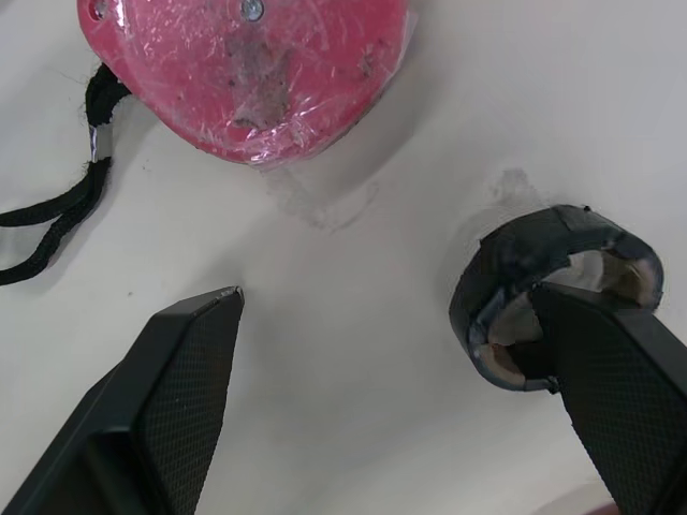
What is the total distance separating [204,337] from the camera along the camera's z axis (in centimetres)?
7.6

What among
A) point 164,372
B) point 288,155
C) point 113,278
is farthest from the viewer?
point 113,278

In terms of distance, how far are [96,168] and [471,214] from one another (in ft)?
0.286

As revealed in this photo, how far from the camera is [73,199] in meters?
0.097

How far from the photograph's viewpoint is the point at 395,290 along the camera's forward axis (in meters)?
0.104

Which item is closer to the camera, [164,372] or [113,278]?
[164,372]

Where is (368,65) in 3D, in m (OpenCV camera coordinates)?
(0.004, -0.035, 0.078)

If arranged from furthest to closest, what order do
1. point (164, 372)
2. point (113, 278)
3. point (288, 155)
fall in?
point (113, 278), point (288, 155), point (164, 372)

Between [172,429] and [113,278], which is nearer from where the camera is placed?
[172,429]

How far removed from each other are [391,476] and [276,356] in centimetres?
4.5

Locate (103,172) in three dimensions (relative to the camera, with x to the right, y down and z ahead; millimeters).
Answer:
(-56, -20, 97)

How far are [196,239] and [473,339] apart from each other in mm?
67

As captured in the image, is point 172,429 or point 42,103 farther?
point 42,103

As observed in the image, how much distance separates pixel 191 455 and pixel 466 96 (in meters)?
0.089

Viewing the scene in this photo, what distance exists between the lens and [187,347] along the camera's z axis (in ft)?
0.225

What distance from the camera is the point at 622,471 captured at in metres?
0.069

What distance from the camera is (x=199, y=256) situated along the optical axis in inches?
4.06

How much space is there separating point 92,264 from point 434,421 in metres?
0.094

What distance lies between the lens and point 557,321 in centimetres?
8.9

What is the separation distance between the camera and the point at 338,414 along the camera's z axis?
4.29 inches

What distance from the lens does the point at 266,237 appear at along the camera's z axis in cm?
10.2

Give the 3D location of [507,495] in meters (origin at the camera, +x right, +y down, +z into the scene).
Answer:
(0.043, 0.063, 0.111)

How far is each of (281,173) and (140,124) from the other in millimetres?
34
